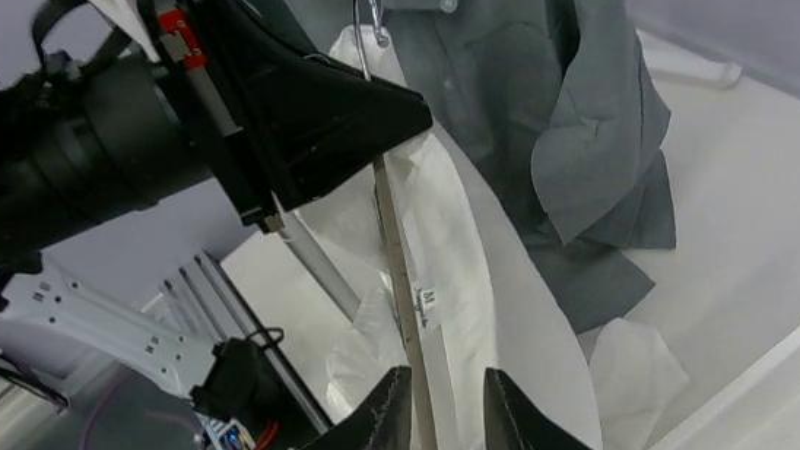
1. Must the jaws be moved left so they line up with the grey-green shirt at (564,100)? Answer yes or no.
no
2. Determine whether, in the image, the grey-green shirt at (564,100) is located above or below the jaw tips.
above
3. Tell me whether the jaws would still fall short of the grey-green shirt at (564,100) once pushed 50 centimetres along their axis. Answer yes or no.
no
